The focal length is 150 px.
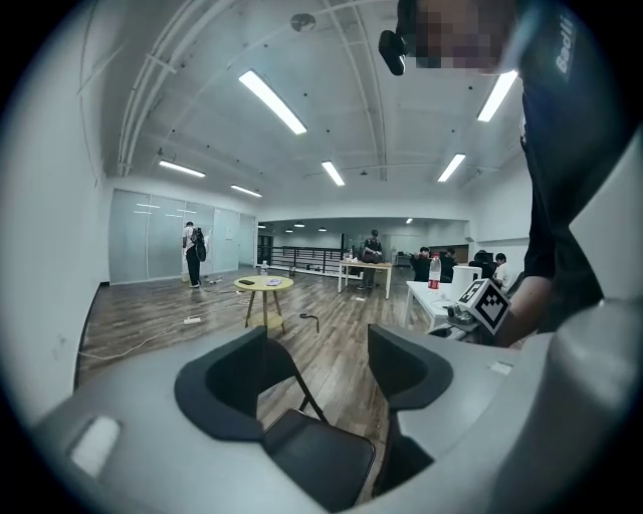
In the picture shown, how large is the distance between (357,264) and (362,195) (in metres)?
2.521

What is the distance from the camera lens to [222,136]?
8.657 ft

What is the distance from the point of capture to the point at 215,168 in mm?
3868

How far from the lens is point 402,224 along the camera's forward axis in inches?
194.26

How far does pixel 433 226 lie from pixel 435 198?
1.237 metres

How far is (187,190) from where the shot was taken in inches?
135.75

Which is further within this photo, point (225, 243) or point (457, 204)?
point (225, 243)

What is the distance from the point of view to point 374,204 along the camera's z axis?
4.459 meters

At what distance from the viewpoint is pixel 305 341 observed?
62.11 inches

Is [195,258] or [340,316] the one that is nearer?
[340,316]

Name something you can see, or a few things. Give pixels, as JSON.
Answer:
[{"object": "seat", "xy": [322, 456]}]

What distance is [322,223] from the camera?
17.753 feet

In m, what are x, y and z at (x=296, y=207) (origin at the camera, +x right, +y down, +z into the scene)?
(-0.836, -1.691, 5.397)

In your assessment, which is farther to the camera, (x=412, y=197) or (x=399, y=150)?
(x=412, y=197)

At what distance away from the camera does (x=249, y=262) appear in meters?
6.031

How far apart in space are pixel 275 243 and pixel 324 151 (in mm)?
4061

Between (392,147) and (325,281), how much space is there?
13.051 ft

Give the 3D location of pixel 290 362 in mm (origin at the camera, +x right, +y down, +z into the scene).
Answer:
(-105, 403, 480)
